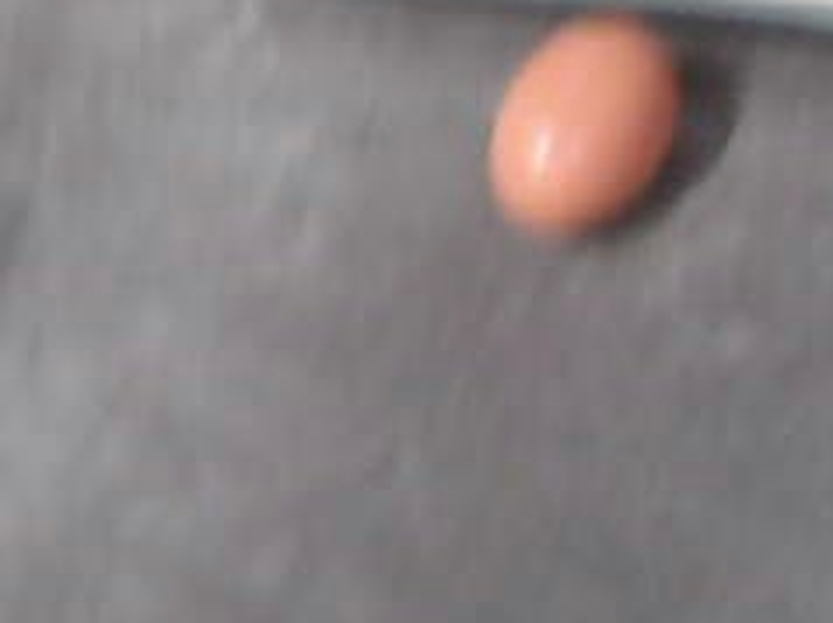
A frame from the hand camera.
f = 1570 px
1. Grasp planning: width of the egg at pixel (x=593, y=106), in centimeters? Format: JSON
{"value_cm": 4.4}
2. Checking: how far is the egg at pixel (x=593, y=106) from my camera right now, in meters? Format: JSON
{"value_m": 0.386}
